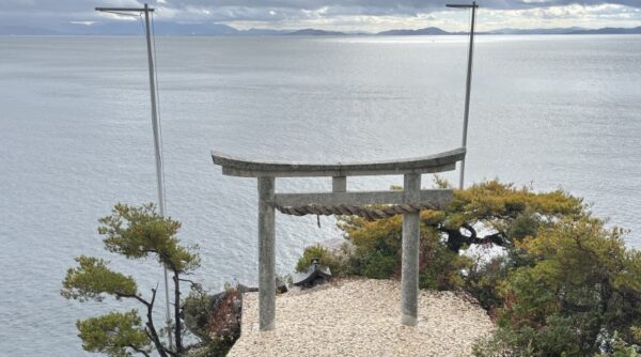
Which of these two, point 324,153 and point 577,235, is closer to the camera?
point 577,235

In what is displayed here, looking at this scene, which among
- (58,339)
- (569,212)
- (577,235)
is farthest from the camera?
(58,339)

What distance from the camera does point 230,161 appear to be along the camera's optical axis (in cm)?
1320

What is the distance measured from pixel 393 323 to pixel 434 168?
4.15 metres

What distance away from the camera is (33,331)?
75.3 feet

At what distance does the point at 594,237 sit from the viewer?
12.2 meters

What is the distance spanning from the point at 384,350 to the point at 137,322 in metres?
7.54

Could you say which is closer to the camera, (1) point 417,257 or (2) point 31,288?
(1) point 417,257

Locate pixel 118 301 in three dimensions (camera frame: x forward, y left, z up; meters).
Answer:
(25.48, 8.89, -5.42)

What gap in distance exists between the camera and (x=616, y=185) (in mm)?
36688

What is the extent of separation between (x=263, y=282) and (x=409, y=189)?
4.19m

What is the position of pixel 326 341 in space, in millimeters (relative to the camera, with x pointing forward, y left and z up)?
(13797, -140, -3871)

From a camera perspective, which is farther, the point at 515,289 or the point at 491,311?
the point at 491,311

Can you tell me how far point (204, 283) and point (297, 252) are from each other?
508 centimetres

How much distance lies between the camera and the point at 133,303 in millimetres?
25641

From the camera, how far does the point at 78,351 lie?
22078 mm

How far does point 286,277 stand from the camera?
20.9 metres

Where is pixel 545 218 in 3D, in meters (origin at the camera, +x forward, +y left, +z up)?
(18.28, -7.08, -1.26)

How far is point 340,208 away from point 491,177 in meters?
27.4

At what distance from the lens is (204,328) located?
18406 millimetres

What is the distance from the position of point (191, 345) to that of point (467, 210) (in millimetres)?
10874

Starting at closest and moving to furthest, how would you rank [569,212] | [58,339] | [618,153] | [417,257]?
[417,257] < [569,212] < [58,339] < [618,153]

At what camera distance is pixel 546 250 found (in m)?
13.8
